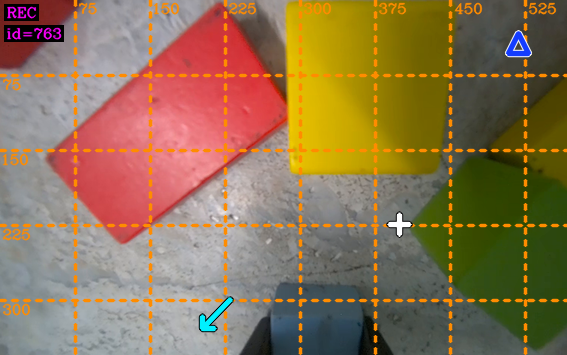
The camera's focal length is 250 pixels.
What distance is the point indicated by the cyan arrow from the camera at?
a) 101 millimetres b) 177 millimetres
a

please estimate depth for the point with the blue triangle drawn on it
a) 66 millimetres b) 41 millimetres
a

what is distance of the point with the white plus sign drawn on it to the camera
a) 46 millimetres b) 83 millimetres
b

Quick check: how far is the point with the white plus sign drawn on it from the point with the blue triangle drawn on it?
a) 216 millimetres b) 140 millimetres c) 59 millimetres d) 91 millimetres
c

